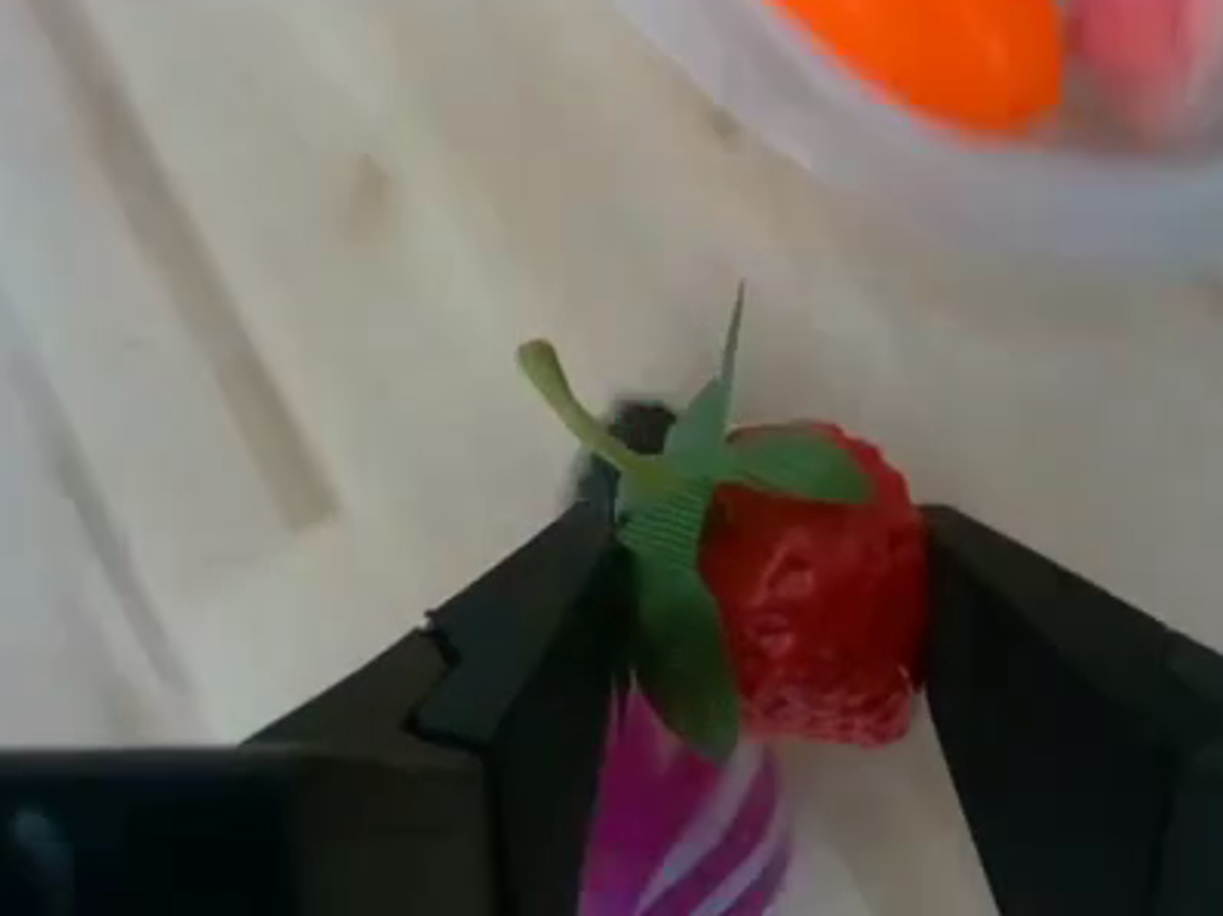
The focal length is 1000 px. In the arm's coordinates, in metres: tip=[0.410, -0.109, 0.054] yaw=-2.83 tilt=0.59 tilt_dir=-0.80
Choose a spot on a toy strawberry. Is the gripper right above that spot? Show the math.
Toy strawberry: pixel (815, 591)
Spot straight below the gripper: (764, 544)
Error right in the picture ≈ 0.007 m
Error up in the picture ≈ -0.004 m
Picture right, in the arm's axes = (cos(yaw), sin(yaw)) = (cos(-2.83), sin(-2.83)) = (-0.952, -0.307)
Picture up, in the arm's axes = (-sin(yaw), cos(yaw)) = (0.307, -0.952)
Move = error right × picture right + error up × picture up = 0.007 × (-0.952, -0.307) + (-0.004) × (0.307, -0.952) = (-0.008, 0.002) m
New position = tip + move = (0.410, -0.109) + (-0.008, 0.002) = (0.402, -0.107) m
Length of the move = √((-0.008)² + 0.002²) = 0.008 m
Lined up (within 0.02 m)? 0.008 < 0.02, so yes
